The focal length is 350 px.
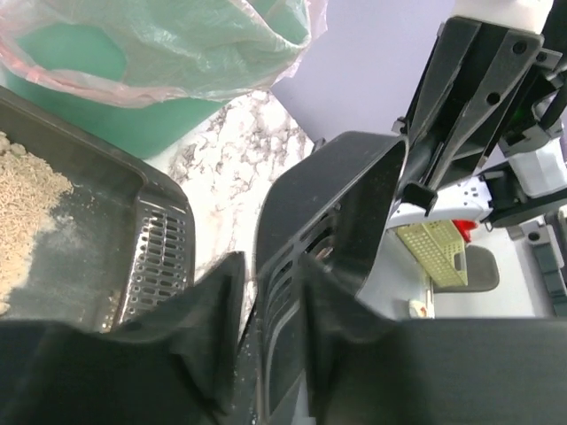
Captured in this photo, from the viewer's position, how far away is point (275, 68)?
317 mm

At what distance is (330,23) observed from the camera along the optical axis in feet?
2.21

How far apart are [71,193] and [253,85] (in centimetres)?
22.8

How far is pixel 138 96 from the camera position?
0.30m

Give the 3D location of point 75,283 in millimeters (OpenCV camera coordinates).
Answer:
(-210, 67, 343)

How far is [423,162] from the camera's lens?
0.741 feet

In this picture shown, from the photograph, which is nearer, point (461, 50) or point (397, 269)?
point (461, 50)

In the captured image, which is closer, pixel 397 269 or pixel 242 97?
pixel 242 97

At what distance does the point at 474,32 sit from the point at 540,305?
2.46m

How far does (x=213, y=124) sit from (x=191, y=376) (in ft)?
1.85

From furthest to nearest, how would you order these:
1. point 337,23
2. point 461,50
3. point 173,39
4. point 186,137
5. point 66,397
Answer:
point 337,23 → point 186,137 → point 173,39 → point 461,50 → point 66,397

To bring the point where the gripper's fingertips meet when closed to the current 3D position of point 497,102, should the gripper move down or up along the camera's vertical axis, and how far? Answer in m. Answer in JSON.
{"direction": "up", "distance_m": 0.093}

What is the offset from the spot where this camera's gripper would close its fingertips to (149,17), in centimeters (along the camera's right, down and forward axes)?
(-9.3, -16.4, 10.1)

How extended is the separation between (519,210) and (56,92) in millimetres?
614

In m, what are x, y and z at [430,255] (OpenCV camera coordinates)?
(0.421, 0.113, 1.015)

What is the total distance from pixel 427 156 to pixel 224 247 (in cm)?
34.9

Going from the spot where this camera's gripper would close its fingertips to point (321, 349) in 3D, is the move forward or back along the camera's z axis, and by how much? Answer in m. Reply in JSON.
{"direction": "back", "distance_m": 0.079}

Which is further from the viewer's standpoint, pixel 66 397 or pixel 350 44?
pixel 350 44

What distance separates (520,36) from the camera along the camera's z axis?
0.697 ft

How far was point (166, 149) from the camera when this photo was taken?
1.622ft

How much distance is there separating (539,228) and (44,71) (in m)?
0.95

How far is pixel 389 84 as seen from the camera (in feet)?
2.38

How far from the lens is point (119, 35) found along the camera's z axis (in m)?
0.26

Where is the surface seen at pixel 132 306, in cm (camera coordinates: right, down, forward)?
(-13.9, 8.1, 31.2)

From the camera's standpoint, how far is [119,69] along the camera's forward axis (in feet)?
0.97

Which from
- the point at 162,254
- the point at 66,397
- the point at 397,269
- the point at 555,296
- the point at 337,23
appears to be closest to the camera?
the point at 66,397

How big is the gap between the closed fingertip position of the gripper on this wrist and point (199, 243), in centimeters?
35.0
